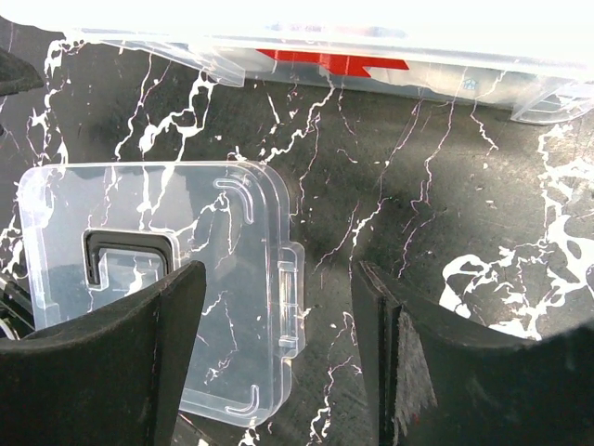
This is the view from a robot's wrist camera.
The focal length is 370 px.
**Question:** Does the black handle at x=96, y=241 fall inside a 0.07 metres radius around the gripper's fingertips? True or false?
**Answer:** False

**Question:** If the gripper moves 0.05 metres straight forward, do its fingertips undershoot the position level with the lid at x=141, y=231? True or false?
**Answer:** True

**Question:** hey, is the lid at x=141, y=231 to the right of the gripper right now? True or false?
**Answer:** False

